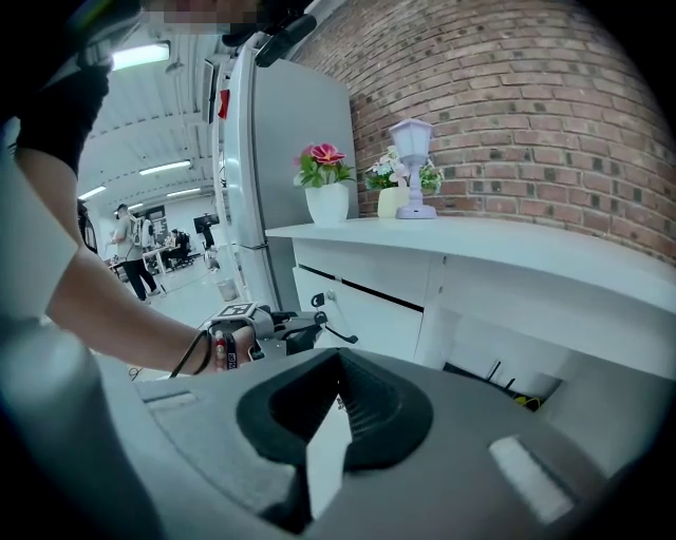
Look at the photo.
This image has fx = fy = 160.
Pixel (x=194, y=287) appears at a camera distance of 219.9 cm.
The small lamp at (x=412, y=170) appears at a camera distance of 24.2 cm.
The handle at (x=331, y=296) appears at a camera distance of 28.5 cm.
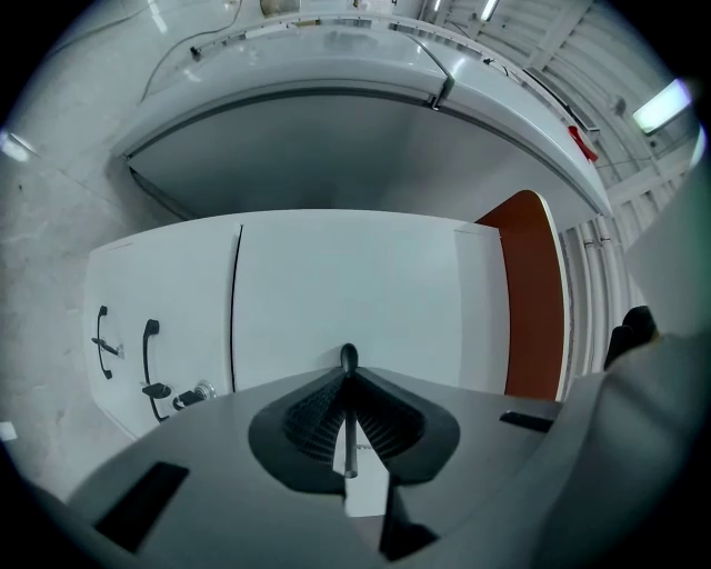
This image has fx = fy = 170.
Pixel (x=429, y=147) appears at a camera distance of 25.2 cm.
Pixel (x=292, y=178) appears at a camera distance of 34.8 cm.
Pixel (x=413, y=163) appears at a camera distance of 30.1 cm.
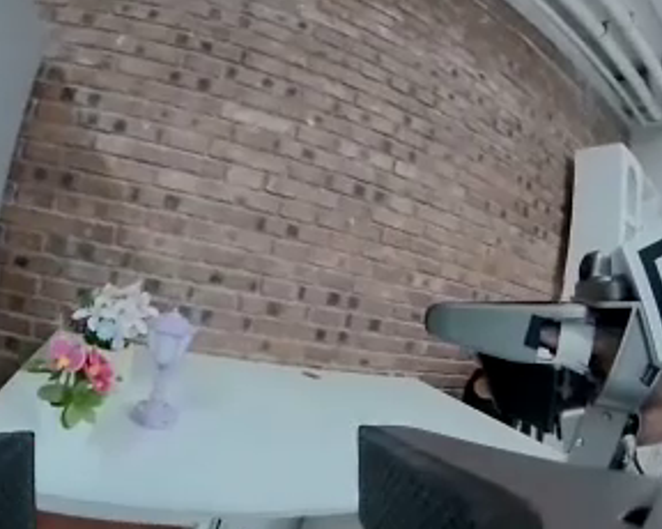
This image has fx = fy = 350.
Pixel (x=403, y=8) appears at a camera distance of 122.2 cm.
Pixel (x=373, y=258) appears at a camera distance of 119.7 cm.
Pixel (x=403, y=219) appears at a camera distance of 124.8 cm.
